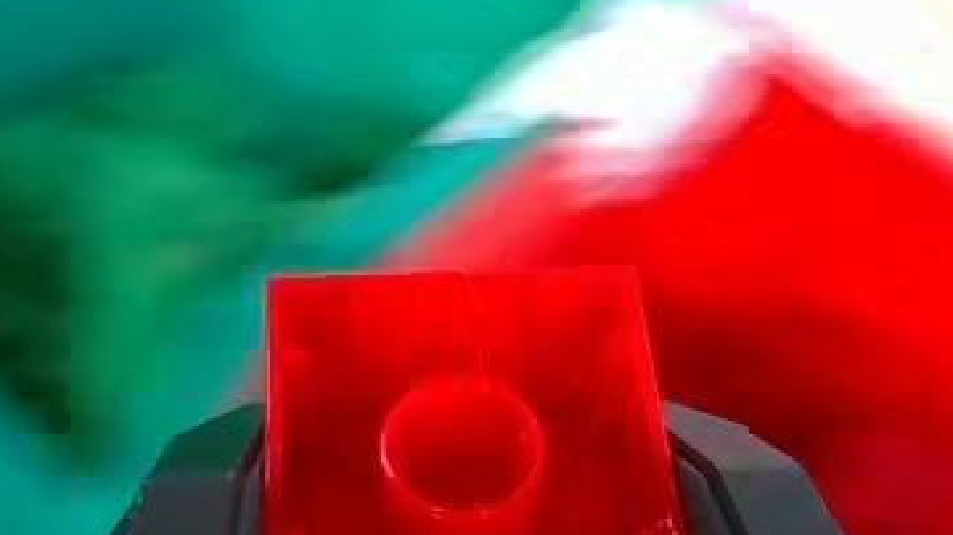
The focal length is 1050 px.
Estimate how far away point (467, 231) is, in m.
0.159
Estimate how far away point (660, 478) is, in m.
0.076
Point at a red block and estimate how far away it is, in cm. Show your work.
Position in the image: (480, 483)
Edges: (267, 496), (674, 484)
Size in pixels = √((674 - 267)² + (496 - 484)²) = 407 px
Actual size ≈ 3.0 cm
Distance = focal length × actual size / size in pixels = 1050 × 3.0 / 407 = 7.7 cm
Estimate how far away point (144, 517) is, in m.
0.072
